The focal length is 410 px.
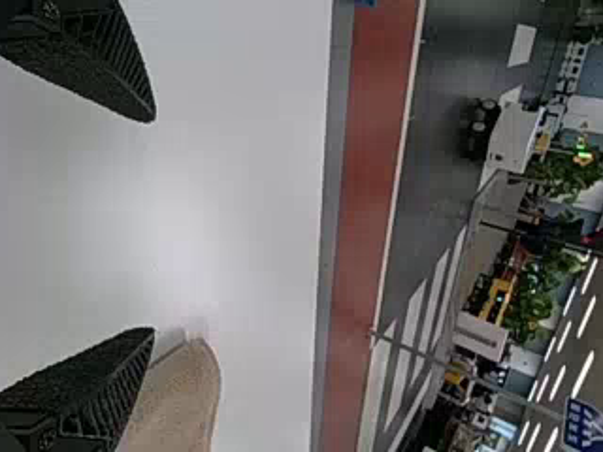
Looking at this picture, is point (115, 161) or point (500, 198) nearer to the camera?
point (115, 161)

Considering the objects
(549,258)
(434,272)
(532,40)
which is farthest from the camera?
(549,258)

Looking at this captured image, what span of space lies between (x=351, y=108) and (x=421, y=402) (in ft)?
22.414

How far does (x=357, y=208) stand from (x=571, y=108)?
13624 millimetres

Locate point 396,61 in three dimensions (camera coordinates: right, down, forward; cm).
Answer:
(59.1, -102.3, 249.5)

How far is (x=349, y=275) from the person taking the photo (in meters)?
2.858

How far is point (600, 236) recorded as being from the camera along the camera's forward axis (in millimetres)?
5553

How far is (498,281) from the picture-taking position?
28.502 feet

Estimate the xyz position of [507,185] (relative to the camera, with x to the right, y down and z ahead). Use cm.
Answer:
(439.6, -86.4, 849.1)

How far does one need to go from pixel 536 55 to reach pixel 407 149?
641.2cm

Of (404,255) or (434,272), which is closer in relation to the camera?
(404,255)

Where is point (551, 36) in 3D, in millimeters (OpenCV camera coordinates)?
(5504, -4180, 8687)

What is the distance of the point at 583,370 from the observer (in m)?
7.991

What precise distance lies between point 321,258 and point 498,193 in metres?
6.663

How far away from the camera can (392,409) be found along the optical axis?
221.45 inches

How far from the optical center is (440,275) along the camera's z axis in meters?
5.647

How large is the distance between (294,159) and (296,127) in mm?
32

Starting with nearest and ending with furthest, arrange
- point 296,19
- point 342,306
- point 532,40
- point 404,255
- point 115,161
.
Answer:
point 115,161 < point 296,19 < point 342,306 < point 404,255 < point 532,40

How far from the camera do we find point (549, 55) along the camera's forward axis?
9.381m

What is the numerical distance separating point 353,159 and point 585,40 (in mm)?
13578

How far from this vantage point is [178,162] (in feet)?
0.986

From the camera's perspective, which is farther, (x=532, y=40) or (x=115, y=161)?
(x=532, y=40)

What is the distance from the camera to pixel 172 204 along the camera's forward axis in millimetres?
309
